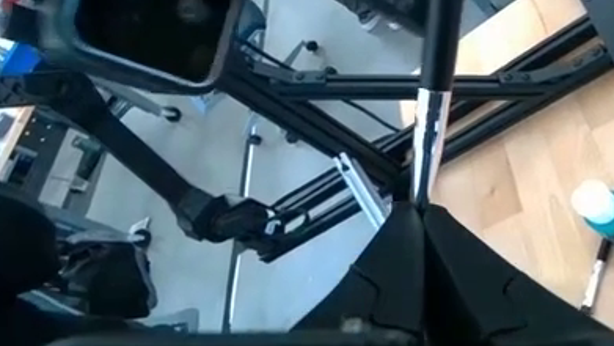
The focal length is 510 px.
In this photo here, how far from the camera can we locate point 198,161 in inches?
142.09

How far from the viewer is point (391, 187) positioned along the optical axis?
25.83 inches

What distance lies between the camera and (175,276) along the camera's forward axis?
3.097m

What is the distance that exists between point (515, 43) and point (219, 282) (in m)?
2.283

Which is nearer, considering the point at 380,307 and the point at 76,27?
the point at 380,307

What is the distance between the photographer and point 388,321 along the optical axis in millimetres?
61

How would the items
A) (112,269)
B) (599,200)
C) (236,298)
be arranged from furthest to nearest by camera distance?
(236,298) → (112,269) → (599,200)

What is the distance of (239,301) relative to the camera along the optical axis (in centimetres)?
245.0

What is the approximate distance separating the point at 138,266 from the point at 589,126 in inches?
60.28

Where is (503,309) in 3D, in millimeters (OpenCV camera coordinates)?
(25, 17, 62)

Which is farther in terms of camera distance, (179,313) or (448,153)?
(179,313)

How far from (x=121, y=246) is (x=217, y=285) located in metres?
0.992

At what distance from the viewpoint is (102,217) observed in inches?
149.36

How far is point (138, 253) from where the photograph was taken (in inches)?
69.69

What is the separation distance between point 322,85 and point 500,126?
213 millimetres

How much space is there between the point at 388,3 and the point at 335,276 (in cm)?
189.5

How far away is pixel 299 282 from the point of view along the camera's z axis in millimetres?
2154

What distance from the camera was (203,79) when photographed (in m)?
0.154

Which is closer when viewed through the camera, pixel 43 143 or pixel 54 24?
pixel 54 24

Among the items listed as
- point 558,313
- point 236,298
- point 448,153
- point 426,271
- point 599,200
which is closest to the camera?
point 558,313

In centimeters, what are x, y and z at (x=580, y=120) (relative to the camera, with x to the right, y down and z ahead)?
(28.5, -5.4, 49.7)

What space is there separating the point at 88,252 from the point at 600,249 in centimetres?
153.8

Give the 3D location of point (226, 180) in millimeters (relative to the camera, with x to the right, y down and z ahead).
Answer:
(-462, 36, 3135)
